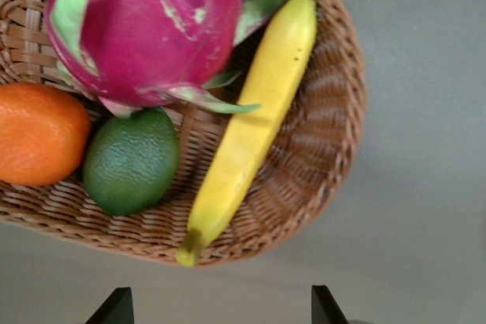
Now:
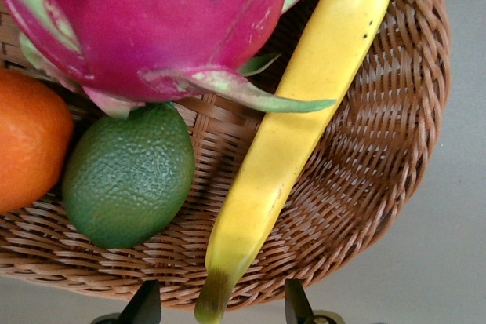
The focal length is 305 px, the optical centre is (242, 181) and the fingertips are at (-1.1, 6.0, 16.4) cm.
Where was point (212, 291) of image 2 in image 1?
[189, 242]
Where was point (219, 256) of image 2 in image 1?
[196, 219]
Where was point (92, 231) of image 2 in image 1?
[104, 200]
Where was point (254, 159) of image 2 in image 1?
[224, 149]
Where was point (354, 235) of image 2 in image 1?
[302, 208]
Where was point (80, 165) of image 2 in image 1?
[96, 151]
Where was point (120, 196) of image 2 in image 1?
[124, 173]
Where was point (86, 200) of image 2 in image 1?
[100, 176]
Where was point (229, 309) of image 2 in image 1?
[207, 264]
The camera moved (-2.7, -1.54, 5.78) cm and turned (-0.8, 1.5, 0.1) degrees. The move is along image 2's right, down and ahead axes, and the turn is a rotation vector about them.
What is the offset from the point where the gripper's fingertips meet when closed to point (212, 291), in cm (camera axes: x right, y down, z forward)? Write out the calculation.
In image 1: (189, 242)
Lens distortion: small
Without the rotation = (189, 242) rotated by (0.8, -1.5, -0.1) degrees = (181, 238)
Shift in y = 238 - 291 = -53 px
Pixels from centre = 238 - 181 = 57 px
Depth = (focal length * move down - pixels from centre * move ahead) / shift = (305 * (-1.54) - 57 * 5.78) / (-53) = (-469.7 - 329.46) / (-53) = -799.16 / (-53) = 15.1 cm
Right of the camera = (x - centre x) * depth / focal length = (212 - 242) * 15.1 / 305 = -1.5 cm
Down from the camera = (y - centre y) * depth / focal length = (291 - 181) * 15.1 / 305 = 5.4 cm
From the fingertips = (right, down, depth) - fingertips = (-1.5, 5.4, 15.1) - (-1.1, 6.0, 16.4) = (-0.4, -0.6, -1.3) cm
Would the fingertips close on that exact spot? yes
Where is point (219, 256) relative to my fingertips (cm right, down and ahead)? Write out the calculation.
In image 1: (196, 219)
Lens distortion: small
Without the rotation = (196, 219) rotated by (0.8, -1.5, -0.1) degrees = (188, 215)
Shift in y = 215 - 256 = -41 px
Pixels from centre = 215 - 181 = 34 px
Depth = (focal length * move down - pixels from centre * move ahead) / shift = (305 * (-1.54) - 34 * 5.78) / (-41) = (-469.7 - 196.52) / (-41) = -666.22 / (-41) = 16.2 cm
Right of the camera = (x - centre x) * depth / focal length = (219 - 242) * 16.2 / 305 = -1.2 cm
Down from the camera = (y - centre y) * depth / focal length = (256 - 181) * 16.2 / 305 = 4.0 cm
From the fingertips = (right, down, depth) - fingertips = (-1.2, 4.0, 16.2) - (-1.1, 6.0, 16.4) = (-0.1, -2.0, -0.2) cm
Would the fingertips close on that exact spot? no
